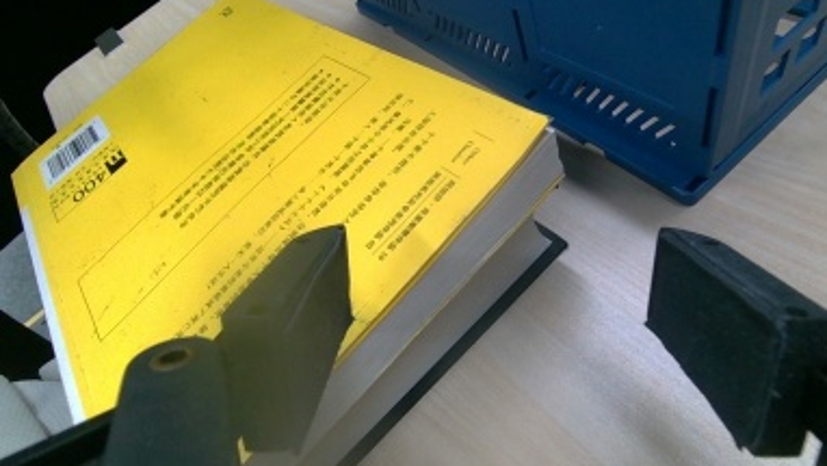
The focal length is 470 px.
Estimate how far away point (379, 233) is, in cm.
12.5
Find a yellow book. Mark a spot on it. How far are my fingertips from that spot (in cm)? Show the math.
Where the fingertips would meet: pixel (495, 254), depth ~ 11.2 cm
Yellow book: pixel (276, 133), depth ~ 16.6 cm
Ahead = object depth - fingertip depth = 16.6 - 11.2 = 5.4 cm
Right of the fingertips ~ -7.3 cm
Down from the fingertips ~ -4.0 cm
Straight-line distance = sqrt(ahead**2 + right**2 + down**2) = sqrt(5.4**2 + (-7.3)**2 + (-4.0)**2) = 9.9 cm
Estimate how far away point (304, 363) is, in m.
0.072
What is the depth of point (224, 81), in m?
0.199
